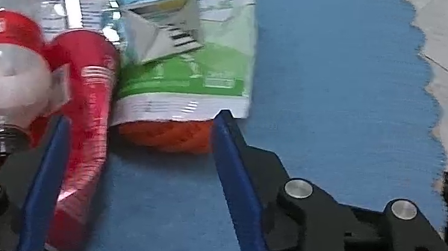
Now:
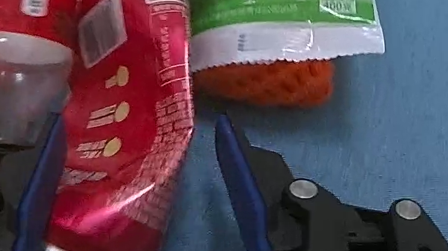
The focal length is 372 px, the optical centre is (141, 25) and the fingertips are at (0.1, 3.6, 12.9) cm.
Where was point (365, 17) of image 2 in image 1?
[237, 91]
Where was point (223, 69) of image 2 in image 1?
[136, 124]
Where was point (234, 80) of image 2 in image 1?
[144, 131]
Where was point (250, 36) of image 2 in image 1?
[154, 102]
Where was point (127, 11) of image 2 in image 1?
[71, 80]
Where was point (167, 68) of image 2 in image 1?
[91, 120]
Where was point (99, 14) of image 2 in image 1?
[52, 79]
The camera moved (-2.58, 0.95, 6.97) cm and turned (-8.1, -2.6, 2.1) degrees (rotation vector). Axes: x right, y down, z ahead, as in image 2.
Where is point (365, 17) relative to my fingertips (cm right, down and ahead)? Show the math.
In image 1: (237, 91)
Lens distortion: too large to triangulate
Depth by eye ≈ 12.7 cm
Right of the camera ≈ 8.8 cm
Down from the camera ≈ -0.3 cm
From the fingertips = (right, down, depth) - fingertips = (8.8, -0.3, 12.7) - (0.1, 3.6, 12.9) = (8.7, -3.9, -0.2) cm
Would closing now pinch that exact spot? no
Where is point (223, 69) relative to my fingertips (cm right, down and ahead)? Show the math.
In image 1: (136, 124)
Lens distortion: small
With the camera's turn undone = (136, 124) rotated by (8.1, 2.6, -2.1) degrees = (155, 69)
Shift in x = 155 - 223 = -68 px
Pixels from centre = 155 - 141 = 14 px
Depth = (focal length * move right - pixels from centre * move ahead) / shift = (372 * (-2.58) - 14 * 6.97) / (-68) = (-959.76 - 97.58) / (-68) = -1057.34 / (-68) = 15.5 cm
Right of the camera = (x - centre x) * depth / focal length = (223 - 141) * 15.5 / 372 = 3.4 cm
Down from the camera = (y - centre y) * depth / focal length = (69 - 25) * 15.5 / 372 = 1.8 cm
From the fingertips = (right, down, depth) - fingertips = (3.4, 1.8, 15.5) - (0.1, 3.6, 12.9) = (3.3, -1.8, 2.6) cm
Would closing now pinch that exact spot? no
